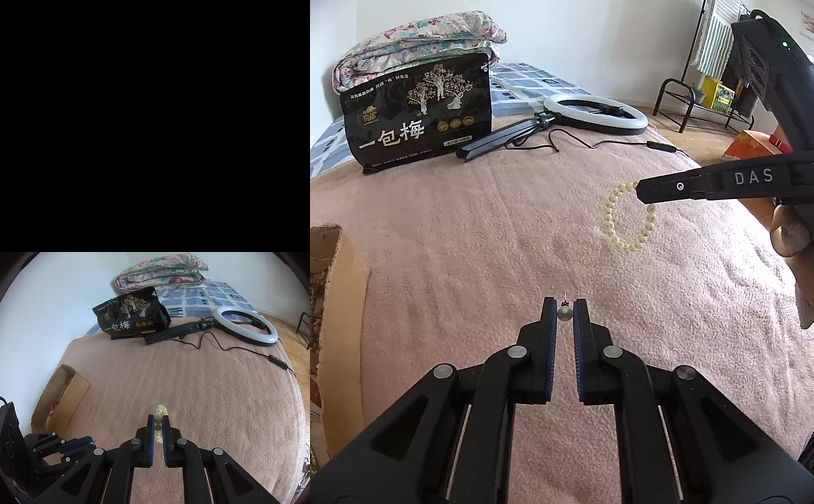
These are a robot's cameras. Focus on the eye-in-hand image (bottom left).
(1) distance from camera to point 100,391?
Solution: 11.2in.
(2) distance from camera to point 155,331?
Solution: 13.0in.
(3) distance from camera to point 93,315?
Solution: 25.6in.
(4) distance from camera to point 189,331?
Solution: 11.9in.
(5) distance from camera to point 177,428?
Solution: 7.5in.
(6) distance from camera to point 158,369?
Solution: 10.7in.
